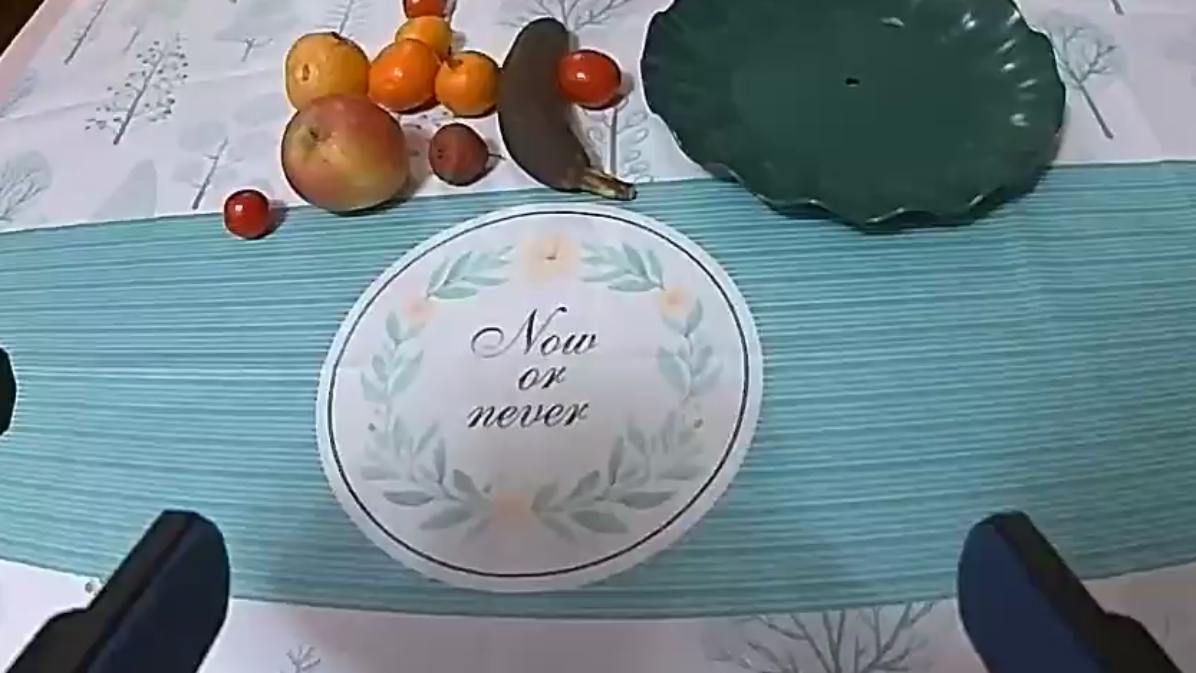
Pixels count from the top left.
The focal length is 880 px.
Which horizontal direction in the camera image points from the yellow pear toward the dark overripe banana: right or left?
Right.
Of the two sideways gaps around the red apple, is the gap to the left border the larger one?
No.
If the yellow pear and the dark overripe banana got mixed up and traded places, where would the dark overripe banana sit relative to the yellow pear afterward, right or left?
Left.
